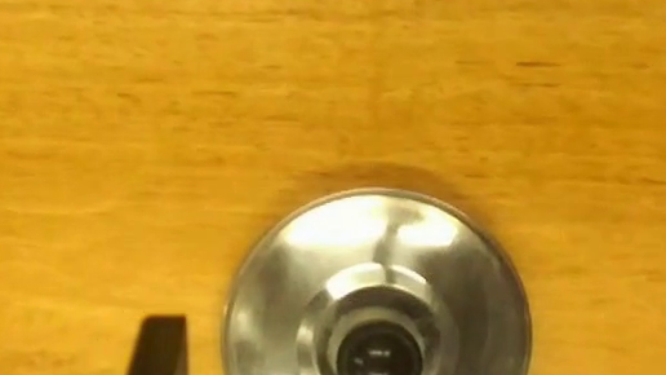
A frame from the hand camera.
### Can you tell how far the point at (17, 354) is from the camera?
0.296 m.

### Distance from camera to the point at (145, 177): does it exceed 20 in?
no

